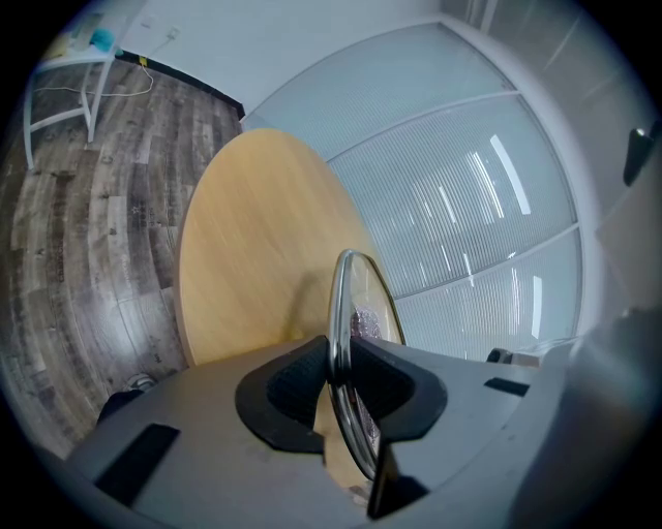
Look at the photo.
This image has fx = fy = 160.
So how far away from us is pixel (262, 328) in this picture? 0.116 meters
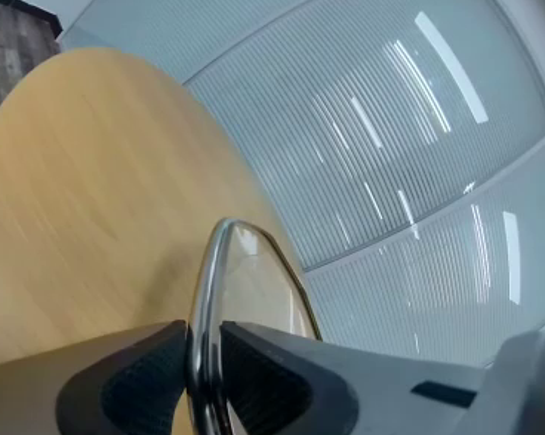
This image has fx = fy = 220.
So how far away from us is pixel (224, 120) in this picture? 0.954 meters
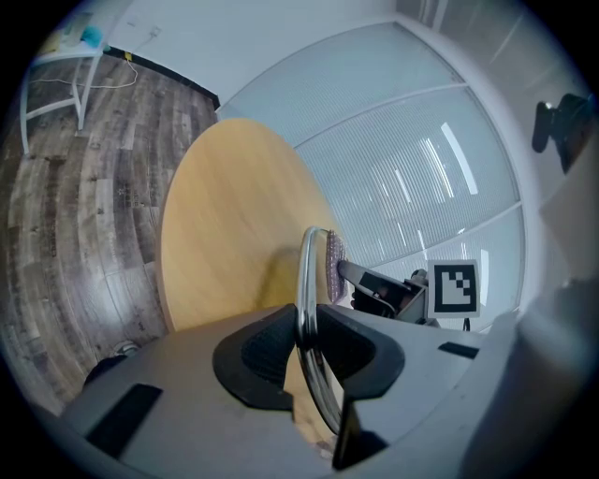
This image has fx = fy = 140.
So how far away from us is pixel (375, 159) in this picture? 0.827 meters
